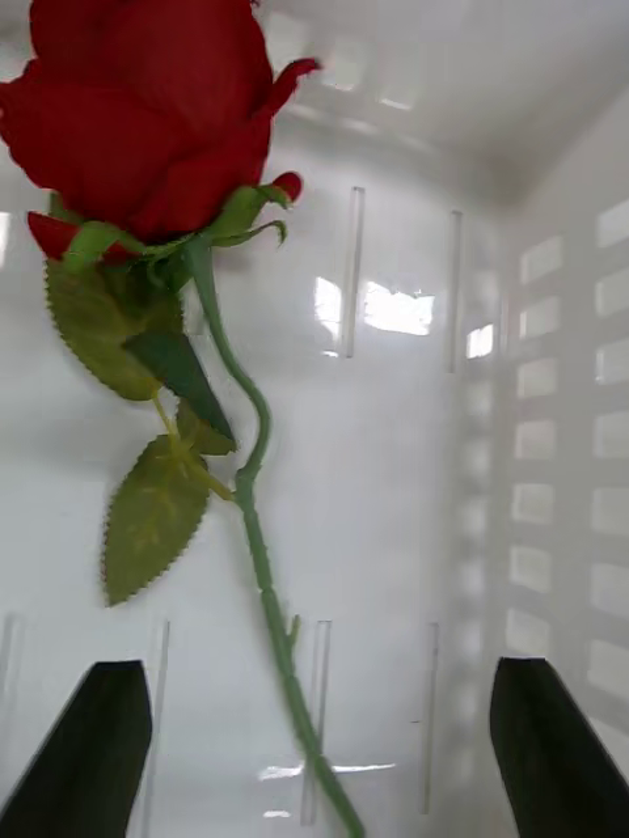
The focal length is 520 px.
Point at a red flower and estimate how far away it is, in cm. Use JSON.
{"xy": [150, 121], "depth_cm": 13.3}
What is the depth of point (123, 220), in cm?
15.0
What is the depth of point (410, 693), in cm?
20.3
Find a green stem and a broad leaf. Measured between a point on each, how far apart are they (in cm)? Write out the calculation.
Green stem: pixel (197, 254), depth ≈ 16.2 cm
Broad leaf: pixel (160, 504), depth ≈ 18.0 cm
Offset across the image ≈ 8.4 cm
Depth offset = 18.0 − 16.2 = 1.8 cm
Distance = √(offset across the image² + depth offset²) = √(8.4² + 1.8²) = 8.6 cm
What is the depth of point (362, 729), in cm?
19.3
